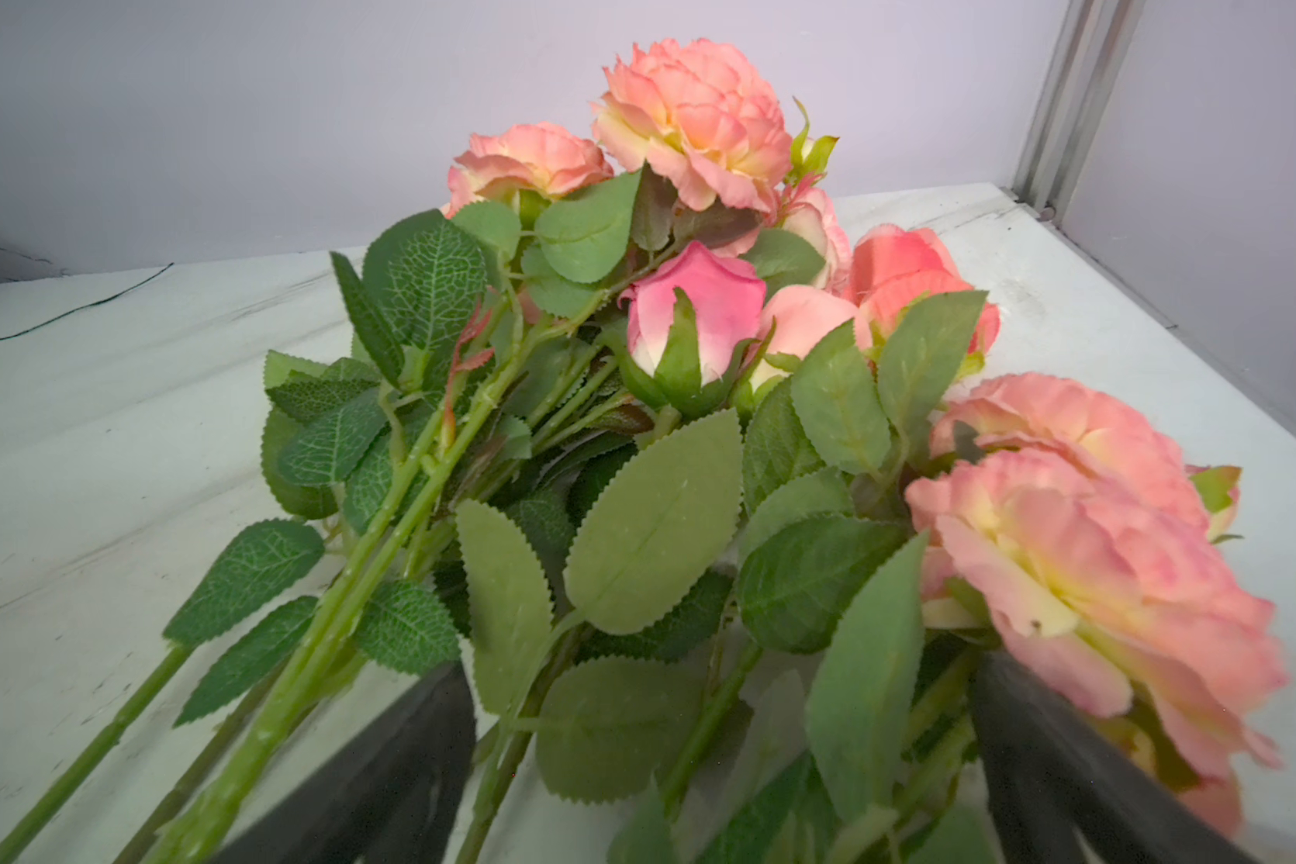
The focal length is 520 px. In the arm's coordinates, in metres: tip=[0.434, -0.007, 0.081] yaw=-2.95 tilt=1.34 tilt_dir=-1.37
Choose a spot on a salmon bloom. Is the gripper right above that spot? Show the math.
Salmon bloom: at (1089, 544)
Going straight down, the gripper lands at: (724, 798)
Gap right in the picture ≈ 0.072 m
Gap up in the picture ≈ 0.020 m
Picture right, in the arm's axes = (cos(yaw), sin(yaw)) = (cos(-2.95), sin(-2.95)) = (-0.982, -0.190)
Picture up, in the arm's axes = (-sin(yaw), cos(yaw)) = (0.190, -0.982)
Move = gap right × picture right + gap up × picture up = 0.072 × (-0.982, -0.190) + 0.020 × (0.190, -0.982) = (-0.067, -0.033) m
New position = tip + move = (0.434, -0.007) + (-0.067, -0.033) = (0.367, -0.040) m
Length of the move = √((-0.067)² + (-0.033)²) = 0.075 m
Lined up (within 0.02 m)? 0.075 ≥ 0.02, so no
